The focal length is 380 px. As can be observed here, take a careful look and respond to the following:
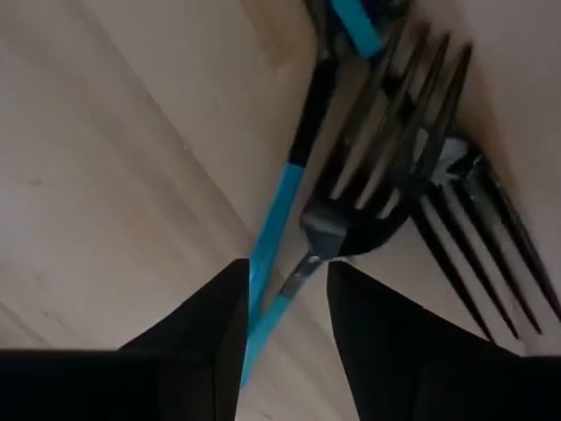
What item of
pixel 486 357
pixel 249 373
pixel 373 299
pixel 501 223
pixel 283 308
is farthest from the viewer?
pixel 249 373

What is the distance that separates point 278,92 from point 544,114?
59 mm

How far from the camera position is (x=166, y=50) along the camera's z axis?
8.7 cm

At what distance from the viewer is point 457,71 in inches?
3.23

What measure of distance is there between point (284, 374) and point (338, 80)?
0.109m

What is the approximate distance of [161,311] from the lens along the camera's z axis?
0.438 feet

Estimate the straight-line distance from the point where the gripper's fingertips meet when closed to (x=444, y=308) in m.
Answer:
0.047

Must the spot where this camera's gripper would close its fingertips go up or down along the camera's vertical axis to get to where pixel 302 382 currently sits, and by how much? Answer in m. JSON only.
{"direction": "down", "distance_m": 0.046}

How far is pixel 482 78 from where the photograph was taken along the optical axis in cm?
8.3

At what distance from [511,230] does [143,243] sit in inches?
4.14

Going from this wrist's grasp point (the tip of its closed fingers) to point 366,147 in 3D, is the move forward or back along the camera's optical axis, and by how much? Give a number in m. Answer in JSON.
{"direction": "back", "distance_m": 0.018}

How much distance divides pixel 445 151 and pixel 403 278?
1.60 inches

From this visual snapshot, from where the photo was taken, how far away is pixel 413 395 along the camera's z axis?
0.062m

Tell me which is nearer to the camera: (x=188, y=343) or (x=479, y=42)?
(x=188, y=343)

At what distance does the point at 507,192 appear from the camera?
0.312 ft

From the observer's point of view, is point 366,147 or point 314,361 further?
point 314,361

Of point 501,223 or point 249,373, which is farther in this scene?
point 249,373

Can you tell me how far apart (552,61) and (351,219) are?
53mm

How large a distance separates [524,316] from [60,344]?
170mm

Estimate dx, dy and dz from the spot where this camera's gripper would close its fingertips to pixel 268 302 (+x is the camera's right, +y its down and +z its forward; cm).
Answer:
(-0.8, 1.0, 1.4)

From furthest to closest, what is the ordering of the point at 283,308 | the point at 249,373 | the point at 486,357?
the point at 249,373
the point at 283,308
the point at 486,357

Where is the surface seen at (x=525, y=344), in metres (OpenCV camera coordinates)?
(0.076, 0.042, 0.121)

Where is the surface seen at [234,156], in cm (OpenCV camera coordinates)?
(-1.2, -1.4, 9.9)

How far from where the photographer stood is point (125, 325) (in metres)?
0.140

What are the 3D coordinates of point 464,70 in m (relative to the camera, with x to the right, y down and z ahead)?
(0.039, -0.030, 0.082)

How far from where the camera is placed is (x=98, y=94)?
0.094 m

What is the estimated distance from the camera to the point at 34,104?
9.7cm
